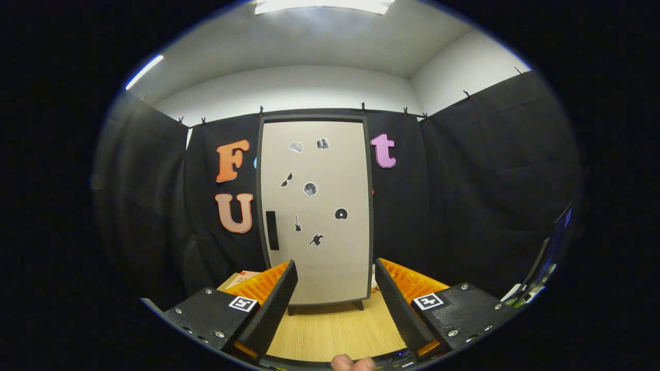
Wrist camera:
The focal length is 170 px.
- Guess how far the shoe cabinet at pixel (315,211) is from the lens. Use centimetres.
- About 43.4 centimetres from the camera.
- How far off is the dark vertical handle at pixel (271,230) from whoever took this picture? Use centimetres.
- 41.7 centimetres or so.
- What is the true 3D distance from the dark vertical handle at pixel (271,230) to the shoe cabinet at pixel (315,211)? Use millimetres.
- Best guess: 133 millimetres.
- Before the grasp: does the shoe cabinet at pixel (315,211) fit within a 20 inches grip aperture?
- yep
